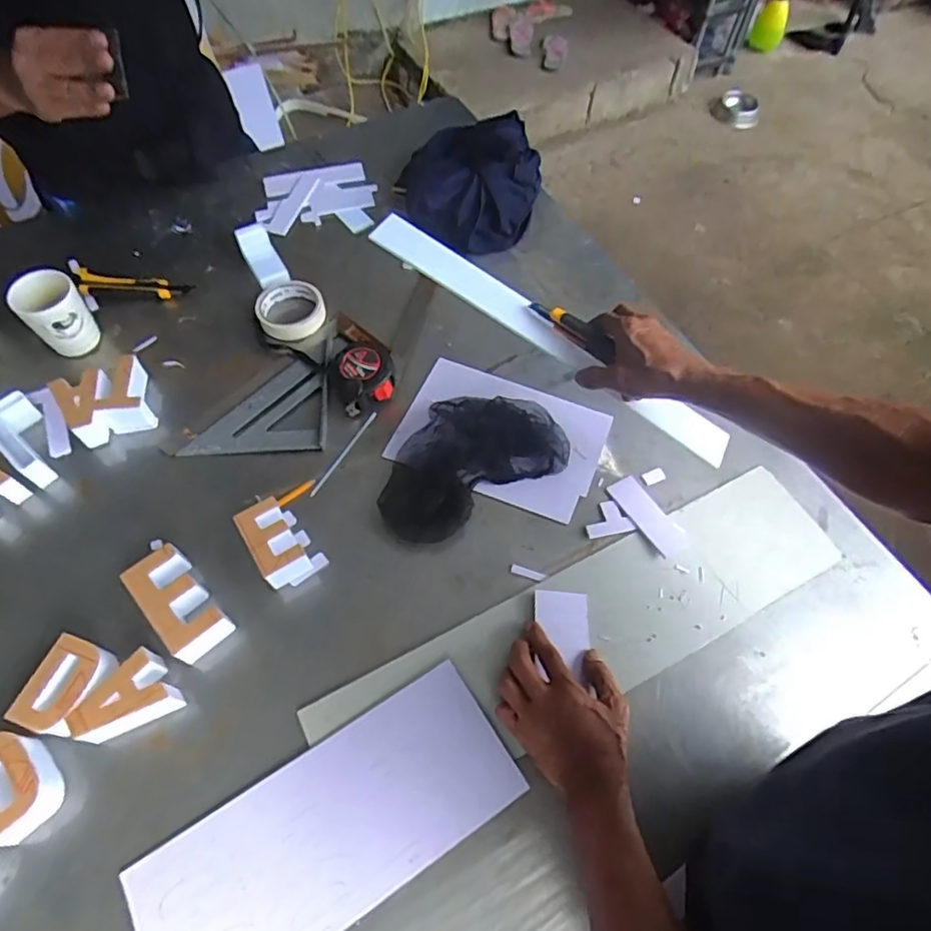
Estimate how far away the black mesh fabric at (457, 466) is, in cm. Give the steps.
Edge pixels: (379, 512), (548, 412)
Actual size parallel to the image plane ≈ 23.7 cm
Apparent size = √((548 - 379)² + (512 - 412)²) = 196 px
Focal length ≈ 600 px
Depth = focal length × actual size / apparent size = 600 × 23.7 / 196 = 72.6 cm
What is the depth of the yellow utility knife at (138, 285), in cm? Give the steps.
Edge pixels: (71, 271), (189, 292)
Actual size parallel to the image plane ≈ 17.0 cm
Apparent size = √((189 - 71)² + (292 - 271)²) = 120 px
Depth = focal length × actual size / apparent size = 600 × 17.0 / 120 = 85.0 cm
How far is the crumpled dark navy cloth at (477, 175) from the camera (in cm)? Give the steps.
Edge pixels: (479, 120), (479, 256)
Actual size parallel to the image plane ≈ 21.0 cm
Apparent size = 256 - 120 = 136 px
Depth = focal length × actual size / apparent size = 600 × 21.0 / 136 = 92.6 cm
